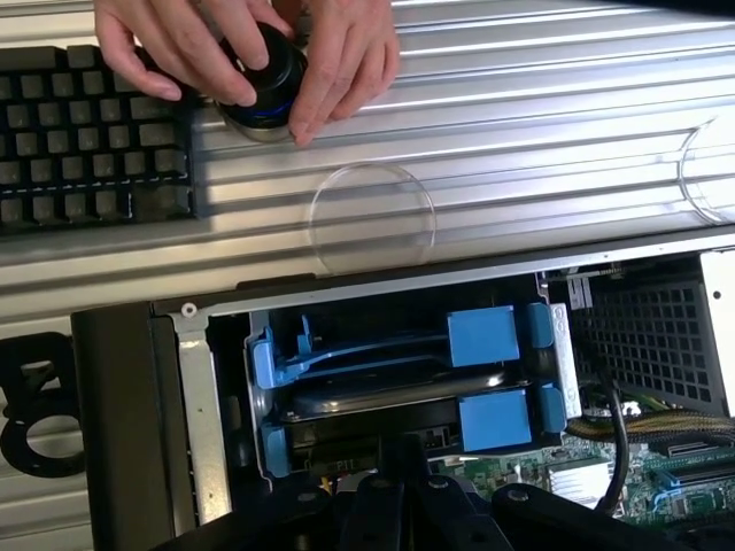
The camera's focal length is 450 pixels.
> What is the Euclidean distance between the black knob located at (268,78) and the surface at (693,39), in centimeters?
about 34.7 cm
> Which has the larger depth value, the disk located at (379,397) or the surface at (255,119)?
the surface at (255,119)
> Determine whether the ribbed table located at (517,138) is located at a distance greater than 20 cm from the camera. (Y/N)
Y
